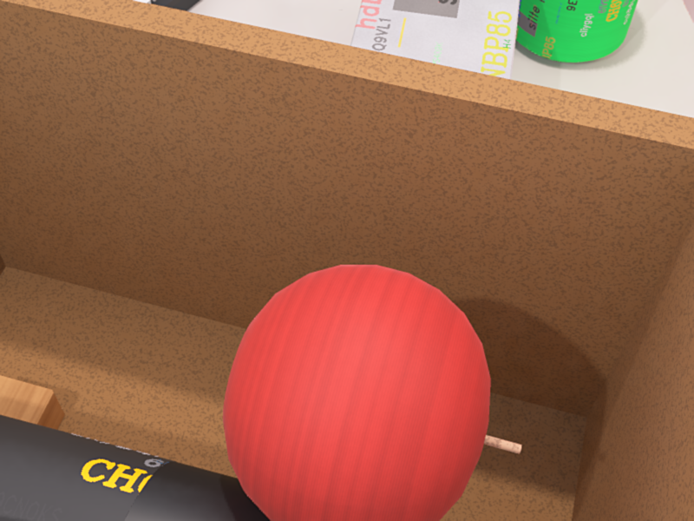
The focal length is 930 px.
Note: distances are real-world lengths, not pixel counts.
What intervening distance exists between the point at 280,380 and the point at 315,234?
129 millimetres

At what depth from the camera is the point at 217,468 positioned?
0.382 m

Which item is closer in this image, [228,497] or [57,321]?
[228,497]

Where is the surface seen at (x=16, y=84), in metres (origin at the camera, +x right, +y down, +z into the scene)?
(-0.117, -0.062, 0.328)

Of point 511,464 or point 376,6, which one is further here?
point 376,6

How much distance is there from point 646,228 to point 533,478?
5.25 inches

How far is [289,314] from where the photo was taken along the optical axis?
23.6cm

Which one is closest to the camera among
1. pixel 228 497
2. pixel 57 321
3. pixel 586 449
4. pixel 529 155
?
pixel 228 497

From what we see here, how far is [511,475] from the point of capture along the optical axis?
383 millimetres

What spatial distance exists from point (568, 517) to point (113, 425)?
0.192 m

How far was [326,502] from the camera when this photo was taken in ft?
0.739

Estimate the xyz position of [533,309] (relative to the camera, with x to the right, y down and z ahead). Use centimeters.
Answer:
(7.0, 1.8, 34.8)

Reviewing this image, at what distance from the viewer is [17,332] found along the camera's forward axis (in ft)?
1.372

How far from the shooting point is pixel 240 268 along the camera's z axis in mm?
383

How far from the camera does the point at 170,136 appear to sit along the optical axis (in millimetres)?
327

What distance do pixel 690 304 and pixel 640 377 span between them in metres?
0.052

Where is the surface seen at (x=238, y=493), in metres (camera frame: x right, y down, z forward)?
(-0.031, 0.065, 0.261)

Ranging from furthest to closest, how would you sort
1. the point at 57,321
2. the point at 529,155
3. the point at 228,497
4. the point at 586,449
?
the point at 57,321 → the point at 586,449 → the point at 529,155 → the point at 228,497

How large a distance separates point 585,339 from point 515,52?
237 millimetres

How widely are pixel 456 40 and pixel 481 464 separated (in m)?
0.193

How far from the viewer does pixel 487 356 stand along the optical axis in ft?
1.256

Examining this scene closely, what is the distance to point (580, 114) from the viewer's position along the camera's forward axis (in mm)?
272
